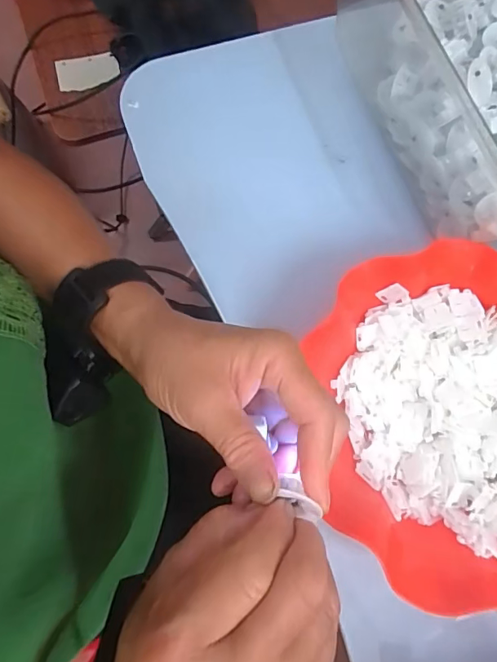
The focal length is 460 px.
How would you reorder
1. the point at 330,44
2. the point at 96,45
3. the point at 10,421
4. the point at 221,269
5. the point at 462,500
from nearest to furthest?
the point at 10,421
the point at 462,500
the point at 221,269
the point at 330,44
the point at 96,45

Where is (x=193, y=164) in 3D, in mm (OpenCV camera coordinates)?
(-50, -153, 407)

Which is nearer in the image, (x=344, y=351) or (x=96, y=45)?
(x=344, y=351)

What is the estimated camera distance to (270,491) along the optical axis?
214mm

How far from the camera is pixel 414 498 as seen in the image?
34.2cm

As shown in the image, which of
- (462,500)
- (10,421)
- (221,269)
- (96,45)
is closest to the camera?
(10,421)

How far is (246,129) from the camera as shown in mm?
419

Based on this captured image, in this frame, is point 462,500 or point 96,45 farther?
point 96,45

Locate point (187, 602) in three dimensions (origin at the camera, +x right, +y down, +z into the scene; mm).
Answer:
(-22, 97, 185)

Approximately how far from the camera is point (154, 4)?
1.974ft

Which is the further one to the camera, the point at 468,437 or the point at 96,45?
the point at 96,45

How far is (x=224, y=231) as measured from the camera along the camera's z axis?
0.40 meters

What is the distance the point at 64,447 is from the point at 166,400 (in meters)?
0.10

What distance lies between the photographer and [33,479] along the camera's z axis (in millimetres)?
270

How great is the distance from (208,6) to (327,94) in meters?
0.29

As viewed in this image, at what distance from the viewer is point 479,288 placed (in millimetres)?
347

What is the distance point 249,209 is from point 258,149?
0.203 feet

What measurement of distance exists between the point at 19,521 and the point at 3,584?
0.03 meters

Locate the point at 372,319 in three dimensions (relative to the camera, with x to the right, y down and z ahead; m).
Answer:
(0.092, -0.010, 0.338)

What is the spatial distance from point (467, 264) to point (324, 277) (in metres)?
0.11

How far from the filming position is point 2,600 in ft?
0.78

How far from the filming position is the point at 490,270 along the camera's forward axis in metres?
0.34

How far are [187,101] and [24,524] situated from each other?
358mm
